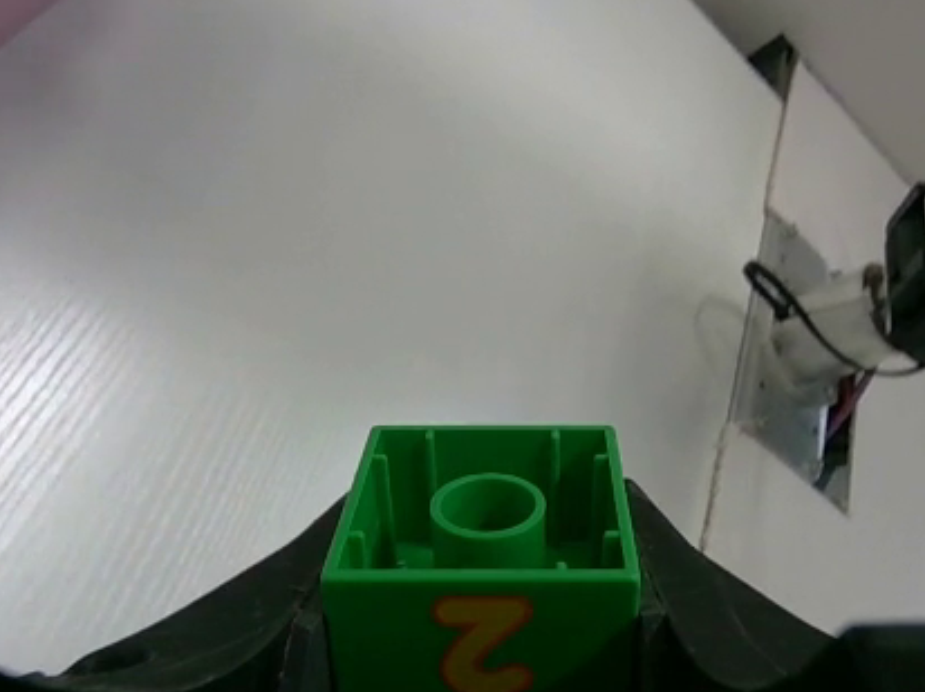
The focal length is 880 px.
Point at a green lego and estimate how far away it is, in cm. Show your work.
Location: (480, 585)
Edges: (323, 572), (639, 572)
Apparent size = 639 - 323 = 316 px
True size ≈ 3.3 cm
Distance from the camera = focal length · true size / apparent size = 880 · 3.3 / 316 = 9.2 cm
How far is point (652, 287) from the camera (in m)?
0.562
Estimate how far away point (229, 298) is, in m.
0.372
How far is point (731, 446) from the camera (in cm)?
56.1
